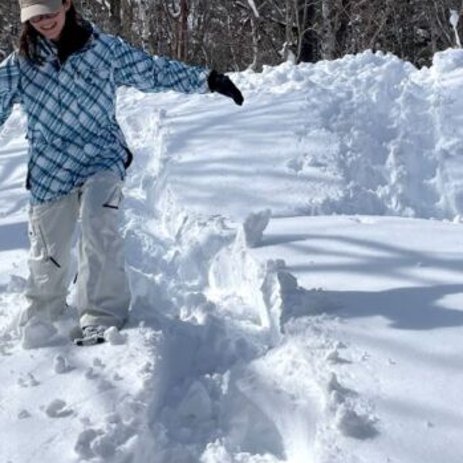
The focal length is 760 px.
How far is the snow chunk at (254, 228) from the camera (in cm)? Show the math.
Endpoints: (264, 209), (249, 248)
Real size ≈ 21.8 cm
Size in the image = √((264 - 249)² + (248 - 209)²) = 42 px
Distance from the camera = focal length · real size / size in the image = 760 · 21.8 / 42 = 394.5 cm
